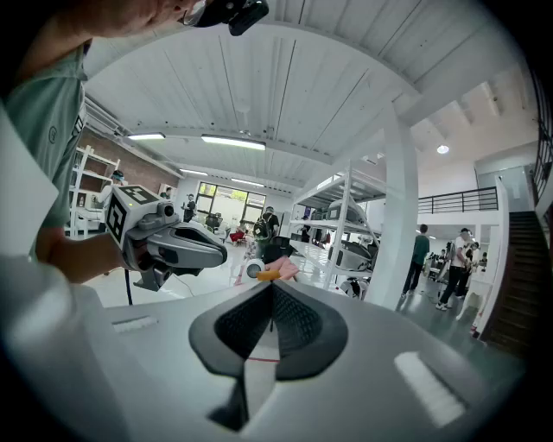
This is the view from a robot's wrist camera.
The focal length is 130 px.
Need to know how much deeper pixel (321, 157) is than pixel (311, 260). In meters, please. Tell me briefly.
Around 1.07 metres, I think.
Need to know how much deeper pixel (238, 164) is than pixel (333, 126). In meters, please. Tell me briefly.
Around 2.35 metres, I think.
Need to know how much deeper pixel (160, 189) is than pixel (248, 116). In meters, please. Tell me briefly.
Around 2.69 metres, I think.
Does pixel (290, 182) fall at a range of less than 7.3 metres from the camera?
Yes
